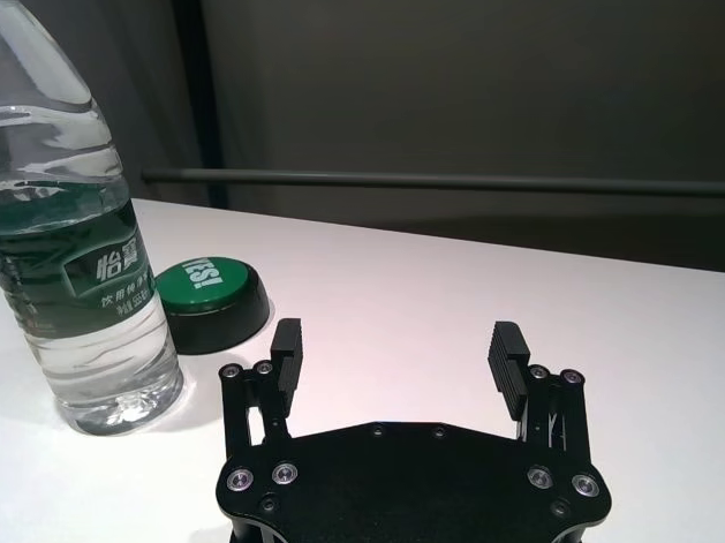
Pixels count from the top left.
Prompt: Distance from camera to the spot at [113, 231]: does it exceed 10 centimetres?
a. No b. Yes
Response: b. Yes

Prompt: Say which is nearer to the lens: the spot at [329, 315] or the spot at [448, 37].
a. the spot at [329, 315] b. the spot at [448, 37]
Response: a. the spot at [329, 315]

Prompt: Tell me the depth offset from the spot at [536, 344] to the spot at [529, 99].
a. 17.1 centimetres b. 28.2 centimetres
Response: b. 28.2 centimetres

Prompt: At what distance from the camera does the spot at [20, 334] appear?
a. 30.3 centimetres b. 20.6 centimetres c. 44.5 centimetres d. 14.0 centimetres
Response: a. 30.3 centimetres

Prompt: How far away does the spot at [393, 39] sit from the point where this was shot?
a. 205.7 centimetres b. 58.6 centimetres c. 135.4 centimetres d. 89.1 centimetres
Response: b. 58.6 centimetres

